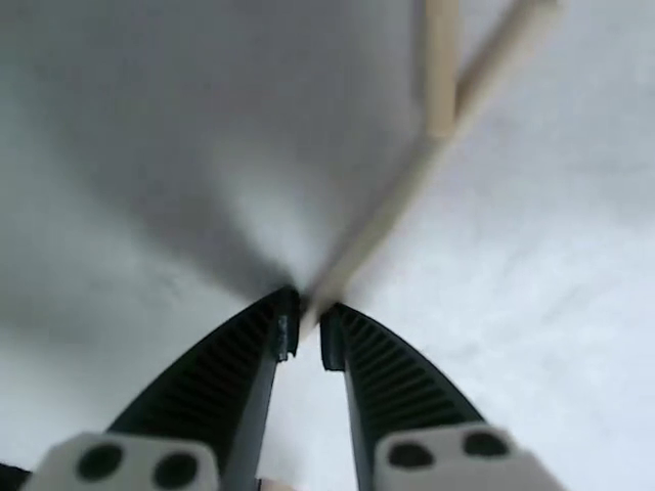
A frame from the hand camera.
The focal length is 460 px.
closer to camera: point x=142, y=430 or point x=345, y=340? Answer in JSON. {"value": "point x=142, y=430"}
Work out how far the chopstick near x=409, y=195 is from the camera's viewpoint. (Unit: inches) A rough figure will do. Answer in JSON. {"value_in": 4}
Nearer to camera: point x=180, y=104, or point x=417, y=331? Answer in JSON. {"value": "point x=180, y=104"}
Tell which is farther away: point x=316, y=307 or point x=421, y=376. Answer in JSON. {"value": "point x=316, y=307"}
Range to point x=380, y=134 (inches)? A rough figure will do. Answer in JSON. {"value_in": 4}
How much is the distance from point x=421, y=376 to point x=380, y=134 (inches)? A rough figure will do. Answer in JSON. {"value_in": 2}
